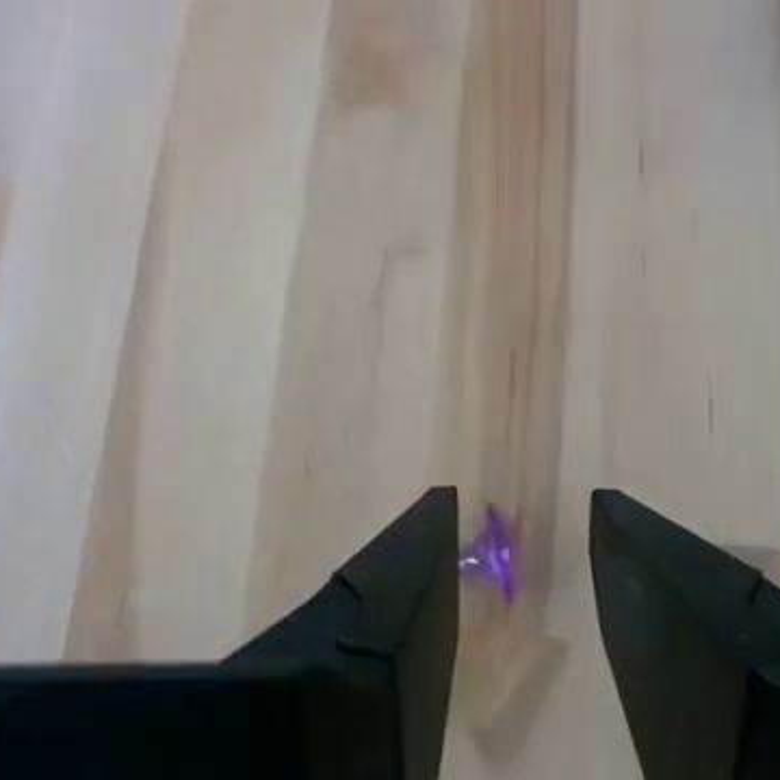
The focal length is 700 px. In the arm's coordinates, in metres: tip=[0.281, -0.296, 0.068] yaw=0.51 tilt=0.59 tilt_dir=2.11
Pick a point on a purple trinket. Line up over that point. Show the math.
Purple trinket: pixel (490, 555)
Spot straight below the gripper: (509, 537)
Offset right in the image ≈ -0.005 m
Offset up in the image ≈ -0.004 m
Image right, in the arm's axes = (cos(yaw), sin(yaw)) = (cos(0.51), sin(0.51)) = (0.873, 0.488)
Image up, in the arm's axes = (-sin(yaw), cos(yaw)) = (-0.488, 0.873)
Move = offset right × image right + offset up × image up = -0.005 × (0.873, 0.488) + (-0.004) × (-0.488, 0.873) = (-0.002, -0.006) m
Target = tip + move = (0.281, -0.296) + (-0.002, -0.006) = (0.279, -0.302) m
Distance to move = √((-0.002)² + (-0.006)²) = 0.006 m
Lined up before moving (within 0.02 m)? 0.006 < 0.02, so yes
